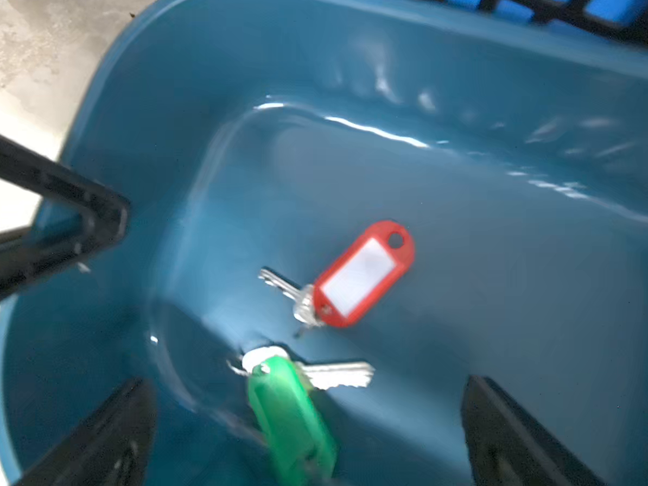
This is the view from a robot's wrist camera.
How far is the green plastic tag located at column 304, row 450 displaced sideways from the gripper fingers in cm? Digits only. Use signs: + is left. 0.2
How far left/right must the TCP travel to sit in line with the red plastic tag located at column 376, row 260 in cm? Digits only. Count left as positive. -2.9
How far does the hand need to go straight ahead to be even with the green plastic tag located at column 304, row 450 in cm? Digits only. 2.7
